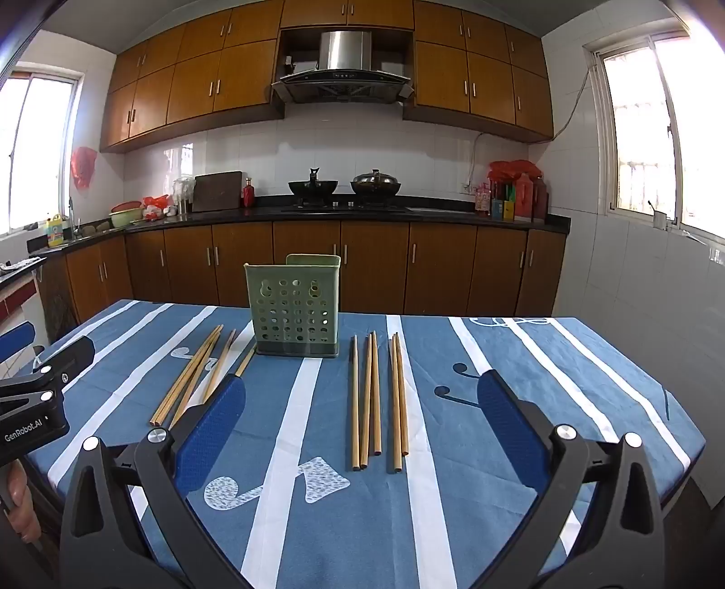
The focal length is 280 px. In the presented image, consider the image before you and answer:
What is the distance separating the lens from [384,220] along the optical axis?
1499 millimetres

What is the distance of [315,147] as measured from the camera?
184.3 cm

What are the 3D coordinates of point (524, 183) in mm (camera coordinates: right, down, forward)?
(1134, -777, 1617)

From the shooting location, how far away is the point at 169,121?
1.34m

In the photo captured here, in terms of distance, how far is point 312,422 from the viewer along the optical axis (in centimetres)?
28.9

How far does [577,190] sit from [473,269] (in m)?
0.99

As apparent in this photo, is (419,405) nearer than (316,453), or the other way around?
(316,453)

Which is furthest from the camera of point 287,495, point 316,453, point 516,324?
point 516,324

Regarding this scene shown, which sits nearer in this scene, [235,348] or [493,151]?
[235,348]

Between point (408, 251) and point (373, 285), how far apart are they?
280mm

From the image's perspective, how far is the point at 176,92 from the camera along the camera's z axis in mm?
1260

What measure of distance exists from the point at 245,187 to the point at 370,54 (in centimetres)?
131.4

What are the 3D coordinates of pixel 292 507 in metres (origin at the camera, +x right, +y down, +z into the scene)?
(-0.060, 0.182, 0.183)

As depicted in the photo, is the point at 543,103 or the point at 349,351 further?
the point at 543,103

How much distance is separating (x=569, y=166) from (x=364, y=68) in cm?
156.3

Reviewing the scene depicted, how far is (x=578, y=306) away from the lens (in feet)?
4.82

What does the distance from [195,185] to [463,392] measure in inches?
90.04

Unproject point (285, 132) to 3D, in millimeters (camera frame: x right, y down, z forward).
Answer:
(-576, -1216, 1788)

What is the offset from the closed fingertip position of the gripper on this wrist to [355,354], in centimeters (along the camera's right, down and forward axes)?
(-1.1, 5.4, 29.2)

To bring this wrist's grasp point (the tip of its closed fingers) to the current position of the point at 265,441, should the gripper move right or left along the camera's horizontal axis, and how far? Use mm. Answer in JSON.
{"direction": "left", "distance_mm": 103}

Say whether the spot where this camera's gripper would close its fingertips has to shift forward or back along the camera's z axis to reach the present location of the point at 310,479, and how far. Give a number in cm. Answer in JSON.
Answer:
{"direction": "forward", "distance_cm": 8.5}

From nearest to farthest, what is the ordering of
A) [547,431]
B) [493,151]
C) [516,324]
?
[547,431], [516,324], [493,151]

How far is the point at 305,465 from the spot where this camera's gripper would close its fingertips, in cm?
17.3

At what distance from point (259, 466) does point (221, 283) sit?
156.0 centimetres

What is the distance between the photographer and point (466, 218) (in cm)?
155.5

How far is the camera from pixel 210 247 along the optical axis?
1479 millimetres

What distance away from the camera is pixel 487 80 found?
1.37m
